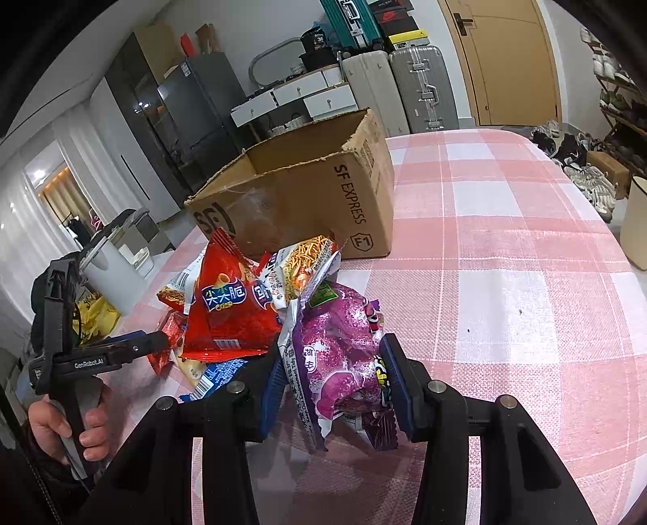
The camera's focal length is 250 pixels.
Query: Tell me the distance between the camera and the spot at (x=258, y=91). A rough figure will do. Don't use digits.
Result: one hundred sixty-three centimetres
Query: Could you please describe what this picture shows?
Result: A black gripper reaches toward colourful snack packets beside an open cardboard box on a checked tablecloth, with suitcases, a door and shoe shelves in the room behind.
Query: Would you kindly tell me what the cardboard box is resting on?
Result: The table with the checked cloth.
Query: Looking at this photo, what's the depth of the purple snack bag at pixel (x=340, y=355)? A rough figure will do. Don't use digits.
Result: eleven centimetres
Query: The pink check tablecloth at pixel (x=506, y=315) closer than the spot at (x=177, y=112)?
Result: yes
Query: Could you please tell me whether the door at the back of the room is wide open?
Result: No, it is closed.
